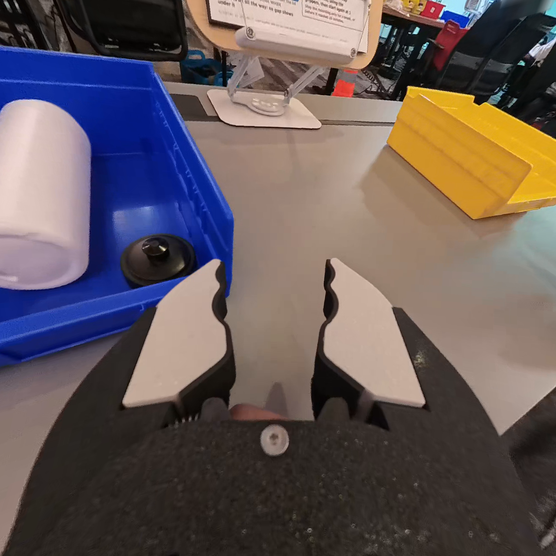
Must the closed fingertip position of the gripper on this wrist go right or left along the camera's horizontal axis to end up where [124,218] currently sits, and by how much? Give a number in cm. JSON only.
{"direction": "left", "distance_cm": 17.1}

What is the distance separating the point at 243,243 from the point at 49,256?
6.55 inches

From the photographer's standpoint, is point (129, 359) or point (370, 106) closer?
point (129, 359)

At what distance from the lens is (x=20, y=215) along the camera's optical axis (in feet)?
0.518

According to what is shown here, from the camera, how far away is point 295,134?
1.560 feet

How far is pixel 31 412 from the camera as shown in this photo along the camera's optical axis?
0.153 m

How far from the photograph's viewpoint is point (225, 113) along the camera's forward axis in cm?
46.1

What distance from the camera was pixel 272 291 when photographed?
0.244 metres

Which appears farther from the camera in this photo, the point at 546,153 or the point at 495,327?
the point at 546,153

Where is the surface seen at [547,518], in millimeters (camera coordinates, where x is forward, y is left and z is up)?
(183, -212, -189)

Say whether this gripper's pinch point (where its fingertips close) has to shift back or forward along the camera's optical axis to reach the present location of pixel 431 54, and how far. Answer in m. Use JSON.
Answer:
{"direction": "forward", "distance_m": 2.073}

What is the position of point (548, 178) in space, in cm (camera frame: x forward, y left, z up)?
(44.3, -51.5, 18.8)

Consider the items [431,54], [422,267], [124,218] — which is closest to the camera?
[124,218]

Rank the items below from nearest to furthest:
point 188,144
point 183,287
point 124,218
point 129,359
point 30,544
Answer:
point 30,544 < point 129,359 < point 183,287 < point 188,144 < point 124,218

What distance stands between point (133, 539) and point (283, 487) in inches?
0.98

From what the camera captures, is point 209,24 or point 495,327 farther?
point 209,24

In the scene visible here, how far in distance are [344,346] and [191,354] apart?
0.157 feet

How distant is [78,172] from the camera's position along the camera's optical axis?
21.8 cm

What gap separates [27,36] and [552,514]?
3.554 m

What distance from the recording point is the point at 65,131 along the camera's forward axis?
0.752 feet

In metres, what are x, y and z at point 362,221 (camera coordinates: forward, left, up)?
(0.347, -0.125, 0.084)

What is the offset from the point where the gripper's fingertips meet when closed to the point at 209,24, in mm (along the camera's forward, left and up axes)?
(173, 92, 335)

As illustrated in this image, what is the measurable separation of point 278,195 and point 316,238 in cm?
9.4

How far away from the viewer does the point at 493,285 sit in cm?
31.5

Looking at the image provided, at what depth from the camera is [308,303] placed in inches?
9.59

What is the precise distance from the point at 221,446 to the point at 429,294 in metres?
0.306

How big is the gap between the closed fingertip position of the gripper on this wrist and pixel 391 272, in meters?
0.210
